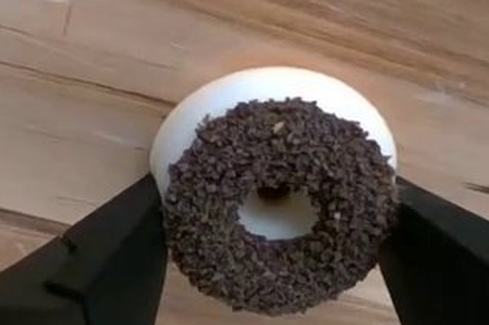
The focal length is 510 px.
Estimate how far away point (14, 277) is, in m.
0.062
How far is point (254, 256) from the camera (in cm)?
9.7
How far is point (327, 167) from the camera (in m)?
0.089
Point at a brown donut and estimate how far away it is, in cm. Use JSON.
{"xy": [276, 143], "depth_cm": 8.8}
